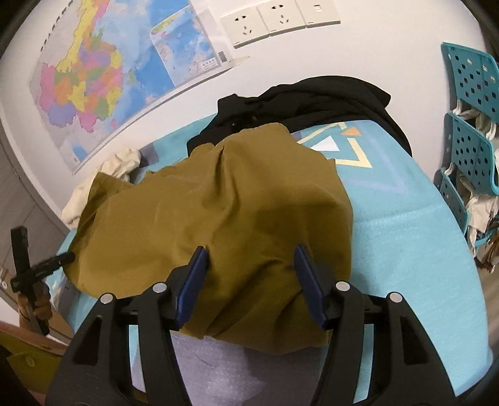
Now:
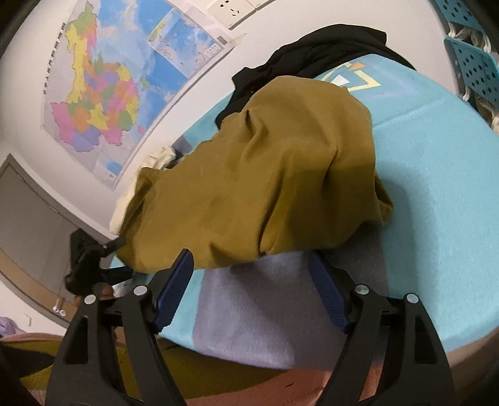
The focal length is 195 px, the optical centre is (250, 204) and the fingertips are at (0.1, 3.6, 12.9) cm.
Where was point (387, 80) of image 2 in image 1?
[380, 164]
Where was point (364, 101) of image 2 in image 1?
[350, 185]
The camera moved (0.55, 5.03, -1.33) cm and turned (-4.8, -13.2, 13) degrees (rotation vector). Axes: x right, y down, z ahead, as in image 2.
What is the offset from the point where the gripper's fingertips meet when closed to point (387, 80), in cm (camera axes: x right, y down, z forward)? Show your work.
Match in image 1: (380, 164)
Lens distortion: too large to triangulate
Depth by eye ≈ 14.7 cm
Right of the camera ≈ 15.8 cm
Down from the camera ≈ -14.3 cm
Offset = (right, down, depth) − fingertips = (15.8, -14.3, 14.7) − (0.1, 3.6, 12.9) = (15.7, -17.9, 1.8) cm
Would the fingertips close on that exact spot? no
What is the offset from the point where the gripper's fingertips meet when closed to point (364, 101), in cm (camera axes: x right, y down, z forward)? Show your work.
Match in image 1: (350, 185)
Lens distortion: too large to triangulate
Depth by eye ≈ 15.9 cm
Right of the camera ≈ 12.2 cm
Down from the camera ≈ -11.0 cm
Offset = (right, down, depth) − fingertips = (12.2, -11.0, 15.9) − (0.1, 3.6, 12.9) = (12.1, -14.6, 3.0) cm
Would the fingertips close on that exact spot? no
